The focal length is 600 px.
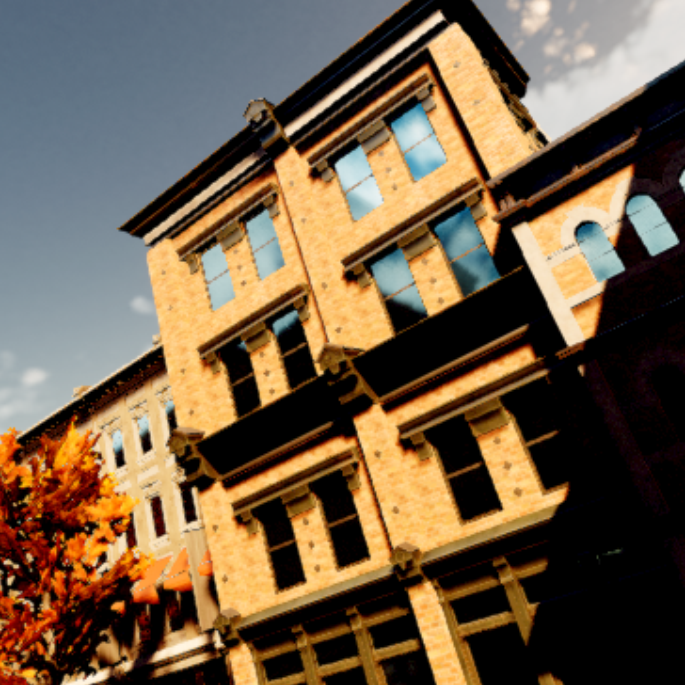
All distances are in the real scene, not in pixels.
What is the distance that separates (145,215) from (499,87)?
35.1 ft

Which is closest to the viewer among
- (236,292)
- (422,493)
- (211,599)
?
(422,493)

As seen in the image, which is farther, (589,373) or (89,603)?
(89,603)

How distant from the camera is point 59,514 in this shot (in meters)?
16.1

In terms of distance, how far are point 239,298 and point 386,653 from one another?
8691 mm

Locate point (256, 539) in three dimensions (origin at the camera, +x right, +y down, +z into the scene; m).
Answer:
(-1.95, 4.47, 15.17)

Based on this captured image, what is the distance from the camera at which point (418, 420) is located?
12.6m

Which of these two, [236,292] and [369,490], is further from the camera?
[236,292]

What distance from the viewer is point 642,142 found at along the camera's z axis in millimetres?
9673

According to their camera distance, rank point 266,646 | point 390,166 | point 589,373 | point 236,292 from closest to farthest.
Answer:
point 589,373
point 390,166
point 266,646
point 236,292

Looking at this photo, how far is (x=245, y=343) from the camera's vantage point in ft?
51.6

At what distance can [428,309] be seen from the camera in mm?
12880

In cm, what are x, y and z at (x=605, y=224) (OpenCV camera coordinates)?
(462, -207, 1008)

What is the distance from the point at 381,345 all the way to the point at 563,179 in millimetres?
4946

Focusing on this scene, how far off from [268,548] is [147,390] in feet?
36.5

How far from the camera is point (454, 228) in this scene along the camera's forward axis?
41.9ft

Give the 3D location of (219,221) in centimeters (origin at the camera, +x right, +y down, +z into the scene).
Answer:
(-335, -337, 1648)

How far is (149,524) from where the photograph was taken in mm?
23639

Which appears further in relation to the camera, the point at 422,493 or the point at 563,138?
the point at 422,493

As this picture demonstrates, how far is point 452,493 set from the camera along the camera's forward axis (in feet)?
40.7

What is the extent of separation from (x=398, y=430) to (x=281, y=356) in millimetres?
3715

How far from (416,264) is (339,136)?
3.99 meters

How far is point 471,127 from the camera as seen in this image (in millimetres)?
12256
